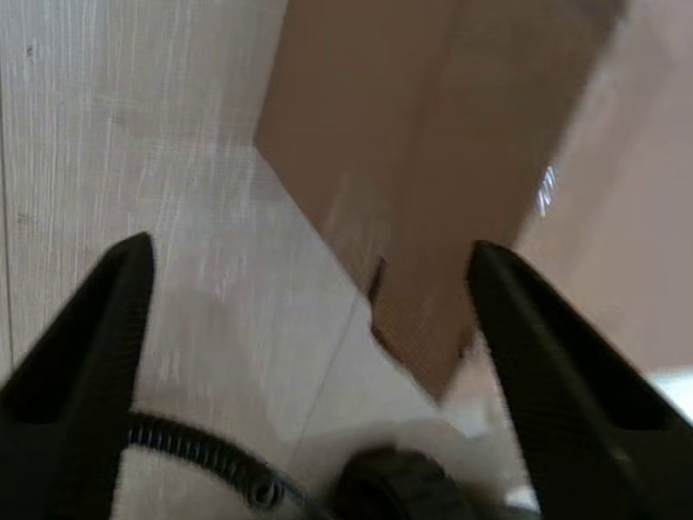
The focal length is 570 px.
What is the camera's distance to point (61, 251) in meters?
0.238

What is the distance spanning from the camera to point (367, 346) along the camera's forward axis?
1.255ft

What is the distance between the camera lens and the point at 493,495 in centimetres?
62.0

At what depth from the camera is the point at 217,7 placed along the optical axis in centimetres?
21.3

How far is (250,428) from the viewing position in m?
0.378

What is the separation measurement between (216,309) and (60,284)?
0.274ft

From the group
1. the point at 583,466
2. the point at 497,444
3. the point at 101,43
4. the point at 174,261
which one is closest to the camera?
the point at 583,466

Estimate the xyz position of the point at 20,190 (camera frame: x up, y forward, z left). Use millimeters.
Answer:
(29, 214, 132)

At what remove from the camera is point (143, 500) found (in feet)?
1.236

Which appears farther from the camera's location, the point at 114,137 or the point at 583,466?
the point at 114,137

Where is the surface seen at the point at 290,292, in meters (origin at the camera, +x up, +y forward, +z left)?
(-0.018, 0.321, 0.033)

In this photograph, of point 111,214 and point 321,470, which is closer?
point 111,214

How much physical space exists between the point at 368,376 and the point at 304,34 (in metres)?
0.249

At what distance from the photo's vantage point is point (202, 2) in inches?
8.25

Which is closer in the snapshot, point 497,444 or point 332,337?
point 332,337

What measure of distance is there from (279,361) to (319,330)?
32mm

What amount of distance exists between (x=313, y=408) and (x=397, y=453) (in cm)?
11.1

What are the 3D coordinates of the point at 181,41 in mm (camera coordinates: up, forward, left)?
(84, 214, 64)

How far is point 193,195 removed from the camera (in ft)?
0.838

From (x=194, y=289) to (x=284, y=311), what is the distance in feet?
0.199

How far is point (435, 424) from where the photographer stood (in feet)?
1.595

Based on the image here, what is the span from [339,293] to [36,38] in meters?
0.209

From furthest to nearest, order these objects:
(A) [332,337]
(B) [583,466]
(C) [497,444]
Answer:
(C) [497,444], (A) [332,337], (B) [583,466]
